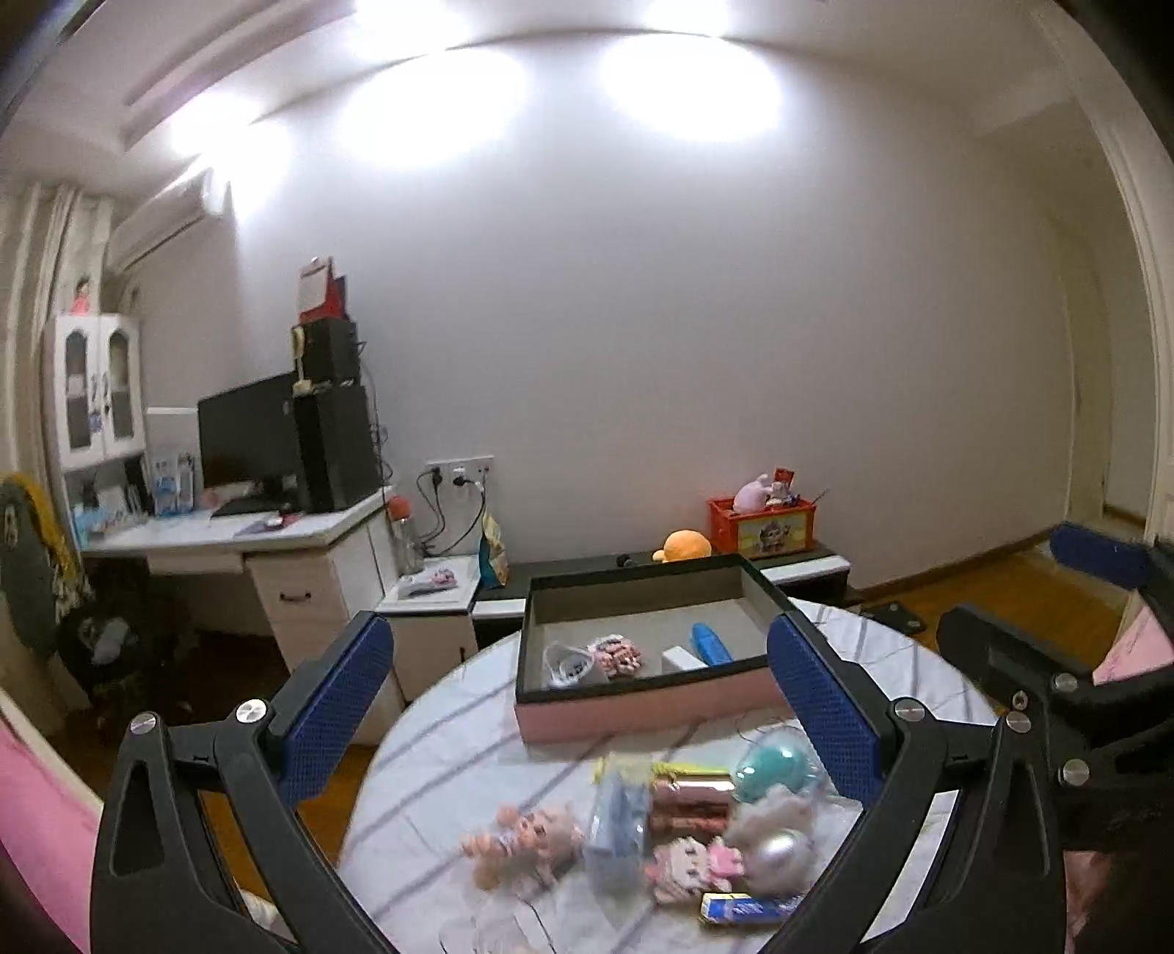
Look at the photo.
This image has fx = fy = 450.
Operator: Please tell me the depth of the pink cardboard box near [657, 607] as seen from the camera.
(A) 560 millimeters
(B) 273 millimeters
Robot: (A)
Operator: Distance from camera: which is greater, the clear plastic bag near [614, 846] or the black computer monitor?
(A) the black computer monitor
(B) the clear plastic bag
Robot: (A)
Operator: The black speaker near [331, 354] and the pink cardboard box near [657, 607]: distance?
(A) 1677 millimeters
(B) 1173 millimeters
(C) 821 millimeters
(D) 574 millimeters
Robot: (B)
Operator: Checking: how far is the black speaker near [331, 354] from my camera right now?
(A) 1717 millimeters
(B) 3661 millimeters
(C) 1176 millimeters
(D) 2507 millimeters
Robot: (C)
